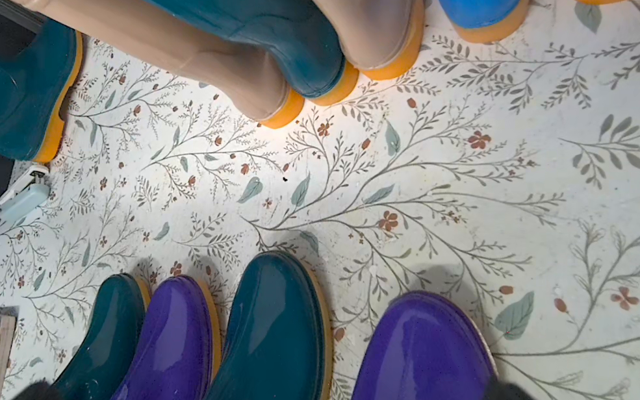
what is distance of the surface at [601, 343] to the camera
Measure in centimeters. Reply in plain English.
Relative to the camera, the surface at [601, 343] sits at a depth of 28.7 cm.

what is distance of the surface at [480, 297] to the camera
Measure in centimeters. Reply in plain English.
Relative to the camera, the surface at [480, 297] sits at a depth of 32.4 cm.

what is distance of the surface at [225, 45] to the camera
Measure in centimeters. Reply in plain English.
Relative to the camera, the surface at [225, 45] sits at a depth of 33.3 cm.

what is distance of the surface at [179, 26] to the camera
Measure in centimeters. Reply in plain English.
Relative to the camera, the surface at [179, 26] sits at a depth of 29.0 cm.

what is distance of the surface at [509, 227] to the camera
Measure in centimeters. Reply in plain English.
Relative to the camera, the surface at [509, 227] sits at a depth of 32.4 cm.

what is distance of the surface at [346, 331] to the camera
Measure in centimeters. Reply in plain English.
Relative to the camera, the surface at [346, 331] sits at a depth of 36.5 cm.

